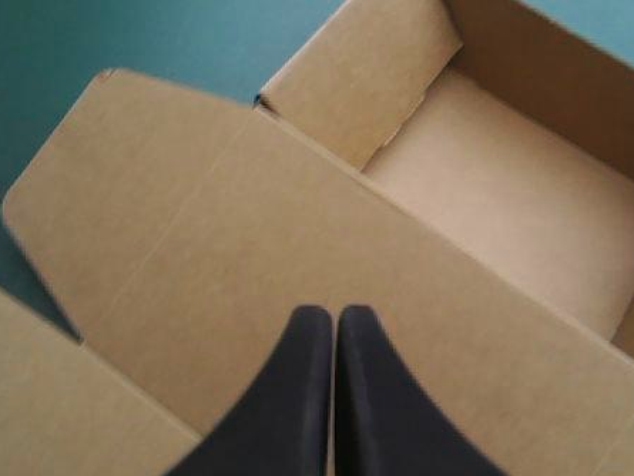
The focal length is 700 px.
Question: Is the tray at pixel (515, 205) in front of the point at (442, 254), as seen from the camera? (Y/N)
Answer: N

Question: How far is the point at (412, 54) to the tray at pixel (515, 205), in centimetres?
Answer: About 14.1 centimetres.

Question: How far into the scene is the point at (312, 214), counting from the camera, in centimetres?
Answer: Roughly 37.8 centimetres.

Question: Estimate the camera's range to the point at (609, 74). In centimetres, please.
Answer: Roughly 47.6 centimetres from the viewpoint.

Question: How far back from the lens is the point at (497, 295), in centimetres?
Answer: Depth: 36.4 centimetres.

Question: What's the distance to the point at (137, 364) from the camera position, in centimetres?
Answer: Depth: 39.7 centimetres.

